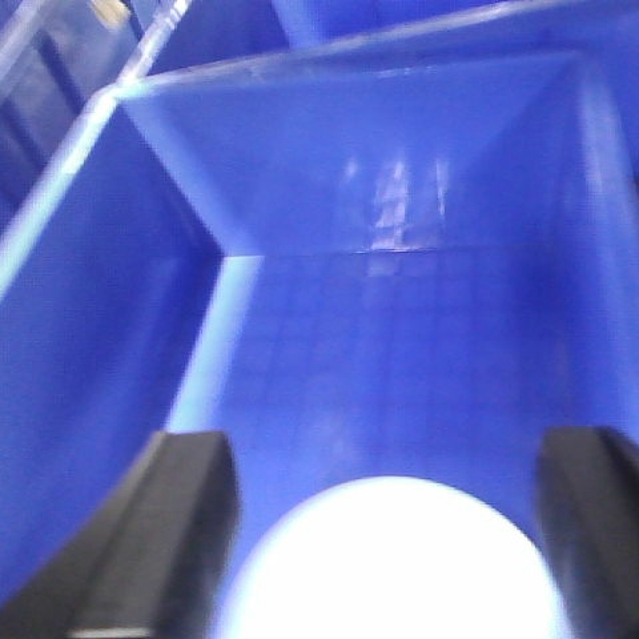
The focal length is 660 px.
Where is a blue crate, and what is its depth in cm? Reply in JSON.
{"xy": [362, 272], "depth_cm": 58.5}
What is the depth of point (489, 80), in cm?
46.4
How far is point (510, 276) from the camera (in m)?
0.549
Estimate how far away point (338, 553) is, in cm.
36.5
